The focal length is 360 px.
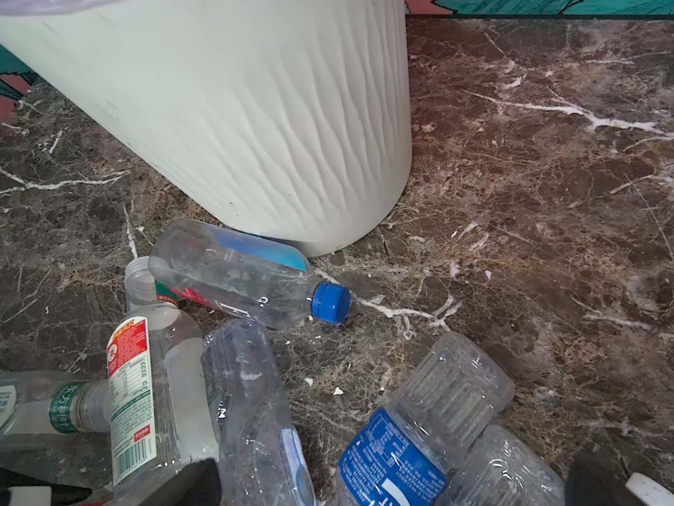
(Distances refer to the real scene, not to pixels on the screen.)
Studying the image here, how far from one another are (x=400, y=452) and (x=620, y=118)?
0.364 meters

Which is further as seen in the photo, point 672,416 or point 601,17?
point 601,17

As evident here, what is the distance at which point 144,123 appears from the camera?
0.219 metres

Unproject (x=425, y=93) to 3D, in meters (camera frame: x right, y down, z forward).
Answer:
(0.106, -0.173, 0.418)

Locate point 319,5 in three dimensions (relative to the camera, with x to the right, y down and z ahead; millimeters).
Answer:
(-6, -111, 184)

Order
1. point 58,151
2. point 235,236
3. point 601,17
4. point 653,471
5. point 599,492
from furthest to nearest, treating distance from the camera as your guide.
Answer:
point 58,151 → point 601,17 → point 235,236 → point 653,471 → point 599,492

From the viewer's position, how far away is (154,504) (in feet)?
0.259

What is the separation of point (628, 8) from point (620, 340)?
39.8 cm

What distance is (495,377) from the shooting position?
0.216 metres

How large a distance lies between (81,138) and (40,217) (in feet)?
0.396

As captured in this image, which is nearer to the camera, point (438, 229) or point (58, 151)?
point (438, 229)

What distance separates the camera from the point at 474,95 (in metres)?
0.396

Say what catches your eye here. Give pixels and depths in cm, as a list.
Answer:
- blue-capped bottle (237,280): 31.1 cm

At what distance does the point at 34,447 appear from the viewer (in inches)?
14.54

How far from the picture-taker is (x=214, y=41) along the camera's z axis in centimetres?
17.7

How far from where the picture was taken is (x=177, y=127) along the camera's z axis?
0.712 ft

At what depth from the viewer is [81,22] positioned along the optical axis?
0.544 feet

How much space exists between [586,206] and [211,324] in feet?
1.232
